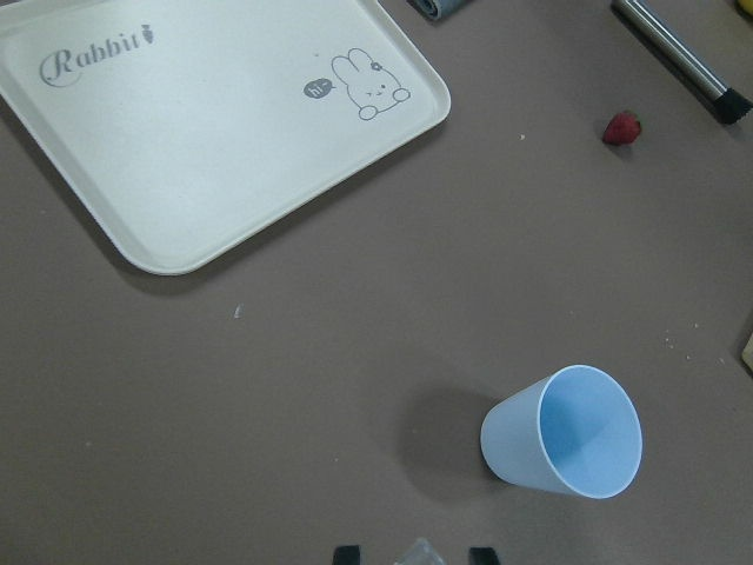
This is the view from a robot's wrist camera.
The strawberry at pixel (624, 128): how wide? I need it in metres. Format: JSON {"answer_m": 0.030}
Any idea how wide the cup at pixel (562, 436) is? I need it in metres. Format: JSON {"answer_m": 0.097}
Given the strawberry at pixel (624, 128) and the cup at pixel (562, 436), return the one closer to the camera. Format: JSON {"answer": "cup"}
